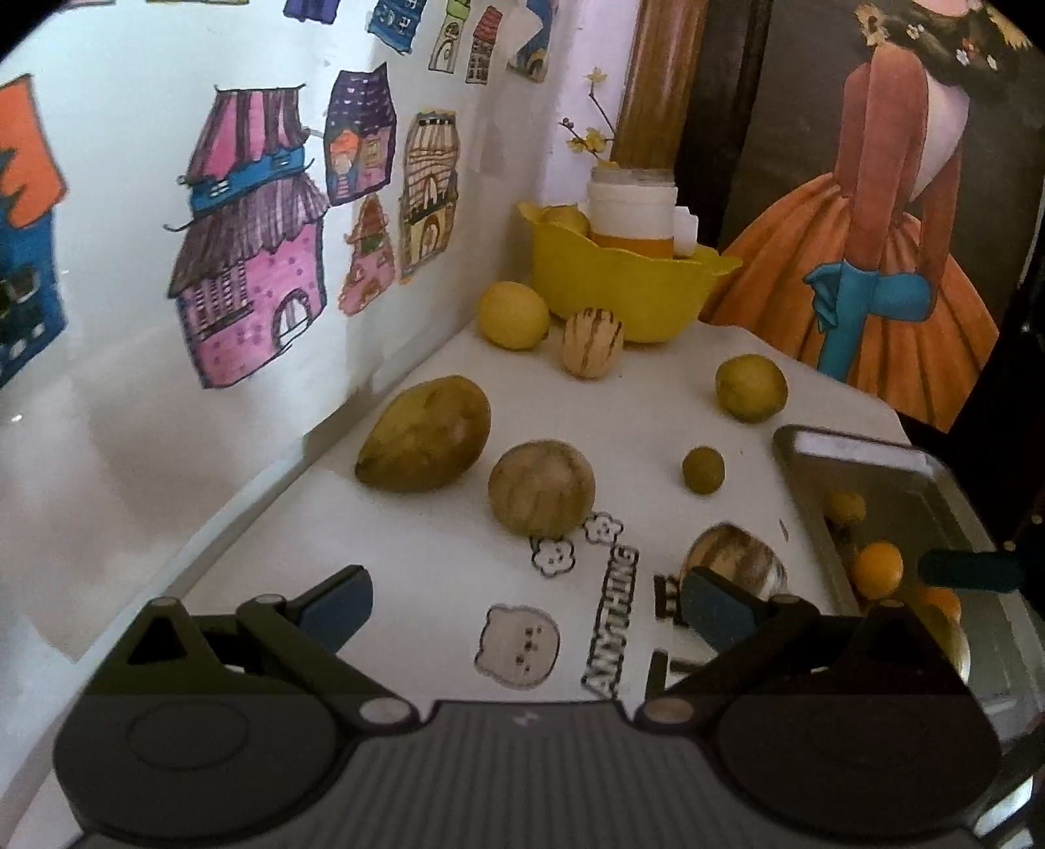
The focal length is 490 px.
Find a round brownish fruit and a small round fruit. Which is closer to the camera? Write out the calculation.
Round brownish fruit: at (542, 484), depth ≈ 21.9 cm
Small round fruit: at (513, 313), depth ≈ 37.2 cm
Depths: 21.9 < 37.2
Closer: round brownish fruit
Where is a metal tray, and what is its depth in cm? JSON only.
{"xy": [919, 508], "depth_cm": 30.3}
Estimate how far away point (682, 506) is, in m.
0.28
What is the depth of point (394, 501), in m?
0.24
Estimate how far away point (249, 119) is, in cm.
11.6
